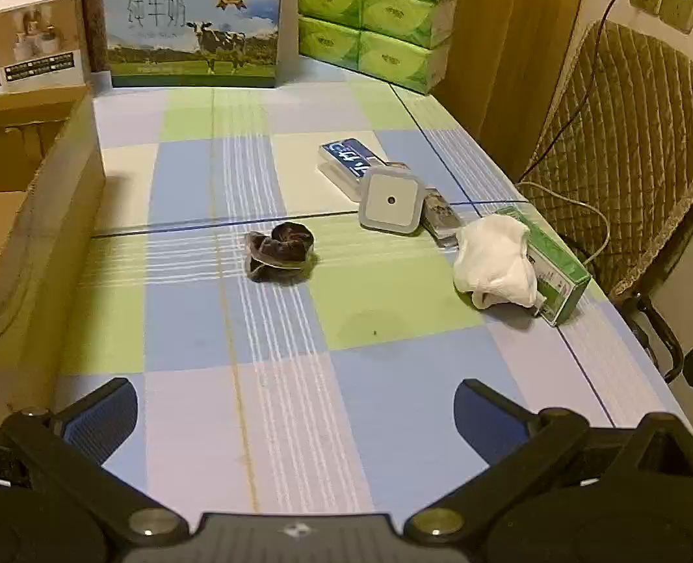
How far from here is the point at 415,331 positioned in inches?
16.50

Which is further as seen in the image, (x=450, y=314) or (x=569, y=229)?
(x=569, y=229)

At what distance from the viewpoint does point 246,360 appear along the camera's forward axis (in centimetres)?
37.4

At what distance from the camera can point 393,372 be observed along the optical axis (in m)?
0.384

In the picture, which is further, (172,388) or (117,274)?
(117,274)

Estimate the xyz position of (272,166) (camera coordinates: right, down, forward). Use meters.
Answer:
(-0.088, -0.139, 0.569)

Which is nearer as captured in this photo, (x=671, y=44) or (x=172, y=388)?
(x=172, y=388)

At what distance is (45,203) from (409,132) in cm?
50.7

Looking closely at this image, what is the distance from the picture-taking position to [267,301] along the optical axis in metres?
0.421

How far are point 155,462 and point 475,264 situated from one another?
31.3 centimetres

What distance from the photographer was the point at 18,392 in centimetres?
25.1

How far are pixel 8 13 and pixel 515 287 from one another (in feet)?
2.356

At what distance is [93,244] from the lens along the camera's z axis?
1.439ft

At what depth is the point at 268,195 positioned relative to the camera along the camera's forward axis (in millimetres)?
530

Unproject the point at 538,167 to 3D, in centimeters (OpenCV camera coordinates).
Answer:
(46.2, -26.5, 107.4)

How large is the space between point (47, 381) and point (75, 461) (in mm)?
295

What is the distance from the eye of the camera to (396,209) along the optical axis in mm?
499

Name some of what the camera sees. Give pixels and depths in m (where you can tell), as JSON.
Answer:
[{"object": "small white box", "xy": [39, 37], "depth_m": 0.527}, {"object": "dark scrunchie", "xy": [281, 250], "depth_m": 0.418}, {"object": "open cardboard box", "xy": [4, 241]}, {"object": "milk carton box", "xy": [193, 25], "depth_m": 0.630}, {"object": "white cloth", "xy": [494, 261], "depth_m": 0.419}, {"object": "blue packet", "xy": [348, 155], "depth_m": 0.548}]
